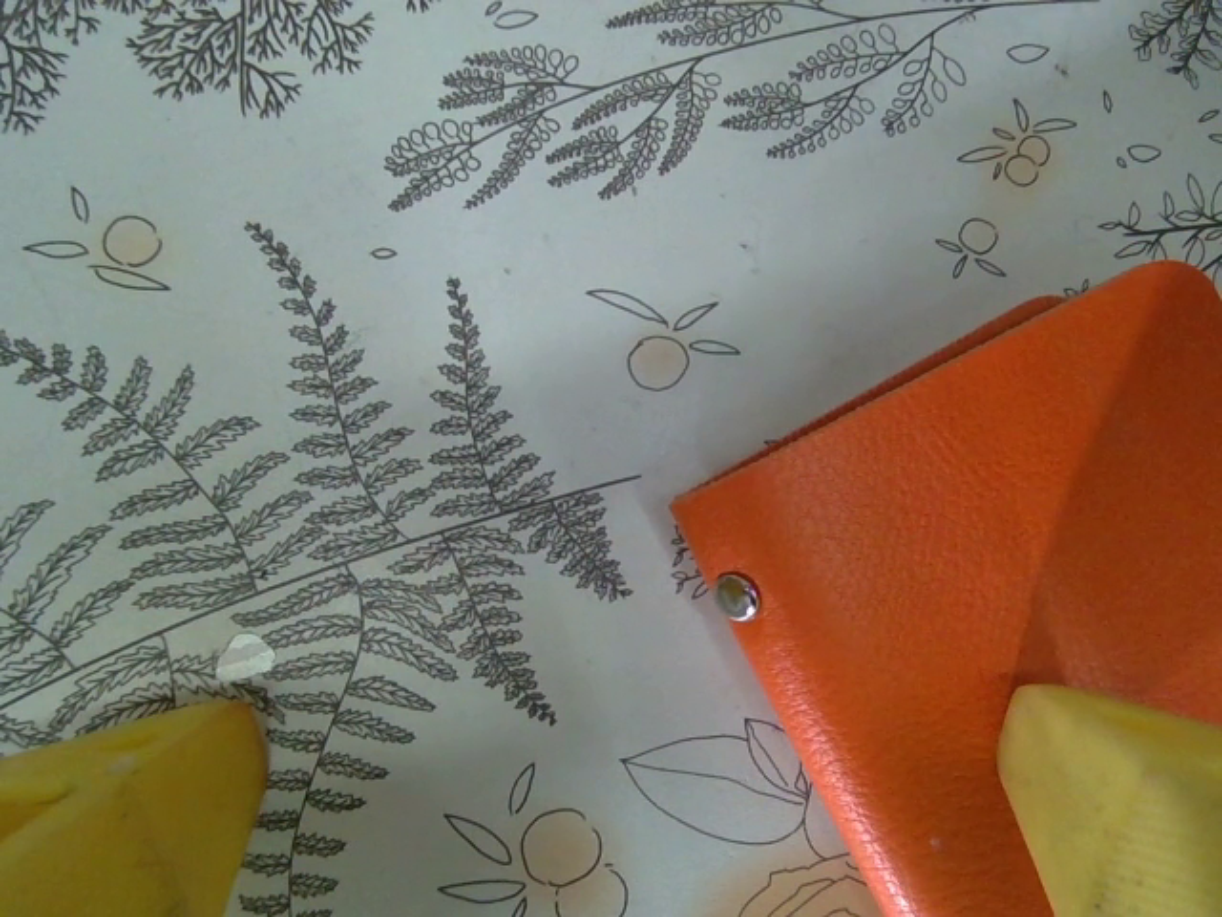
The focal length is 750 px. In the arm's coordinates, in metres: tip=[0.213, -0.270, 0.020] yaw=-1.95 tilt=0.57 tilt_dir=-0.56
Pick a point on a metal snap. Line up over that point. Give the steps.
Metal snap: pixel (739, 597)
Going straight down, the gripper lands at: (625, 719)
Error right in the image ≈ 0.014 m
Error up in the image ≈ 0.017 m
Image right, in the arm's axes = (cos(yaw), sin(yaw)) = (cos(-1.95), sin(-1.95)) = (-0.370, -0.929)
Image up, in the arm's axes = (-sin(yaw), cos(yaw)) = (0.929, -0.370)
Move = error right × image right + error up × image up = 0.014 × (-0.370, -0.929) + 0.017 × (0.929, -0.370) = (0.011, -0.019) m
Goal = tip + move = (0.213, -0.270) + (0.011, -0.019) = (0.224, -0.289) m
Distance to move = √(0.011² + (-0.019)²) = 0.022 m
Lined up to begin with (within 0.02 m)? 0.022 ≥ 0.02, so no
